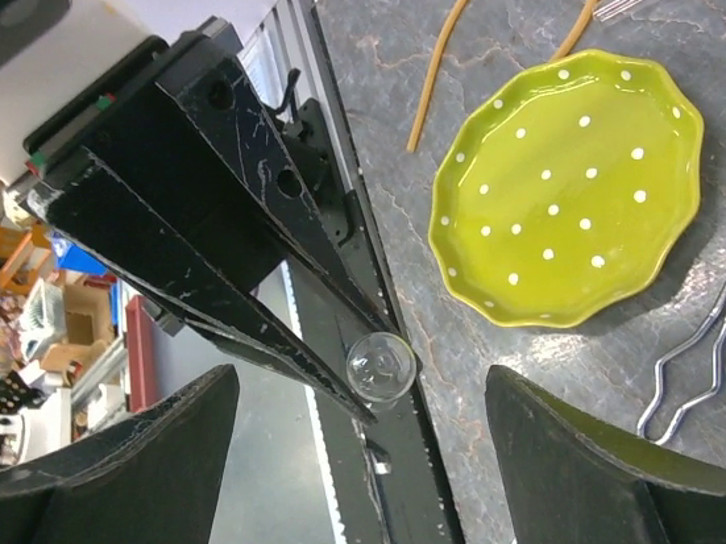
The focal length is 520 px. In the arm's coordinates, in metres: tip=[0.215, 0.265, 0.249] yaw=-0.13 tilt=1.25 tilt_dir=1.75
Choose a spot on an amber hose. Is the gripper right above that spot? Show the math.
Amber hose: pixel (583, 23)
Going straight down, the gripper lands at: (624, 413)
Error right in the picture ~ 0.013 m (as if seen from straight overhead; perspective puts the point's pixel left of the landing spot)
Error up in the picture ~ 0.281 m
Picture right, in the arm's axes = (cos(yaw), sin(yaw)) = (cos(-0.13), sin(-0.13)) = (0.992, -0.130)
Picture up, in the arm's axes = (-sin(yaw), cos(yaw)) = (0.130, 0.992)
Move = error right * picture right + error up * picture up = 0.013 * (0.992, -0.130) + 0.281 * (0.130, 0.992) = (0.049, 0.277) m
New position = tip + move = (0.215, 0.265) + (0.049, 0.277) = (0.264, 0.542) m
Distance to move = sqrt(0.049**2 + 0.277**2) = 0.281 m
Lined up (within 0.02 m)? 0.281 >= 0.02, so no
